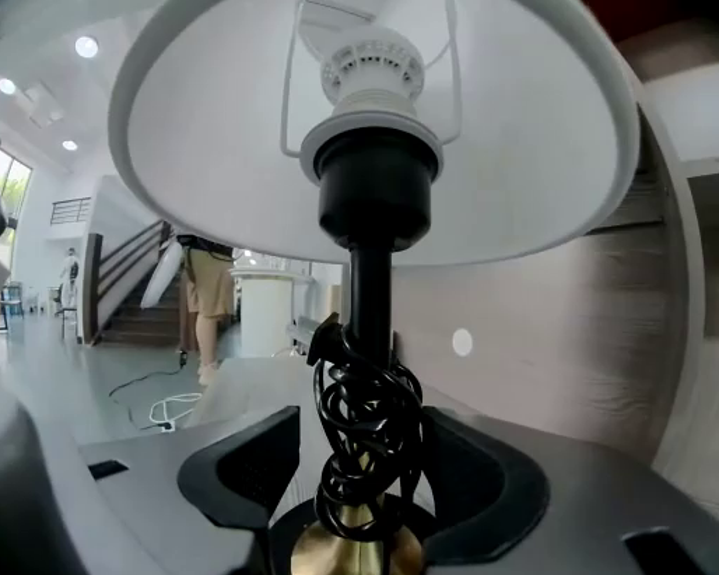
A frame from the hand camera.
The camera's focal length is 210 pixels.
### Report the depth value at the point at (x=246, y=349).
About 44 inches from the camera.

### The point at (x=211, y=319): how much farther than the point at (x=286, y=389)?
Close to 35 inches.

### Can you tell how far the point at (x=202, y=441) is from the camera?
I'd say 2 inches.

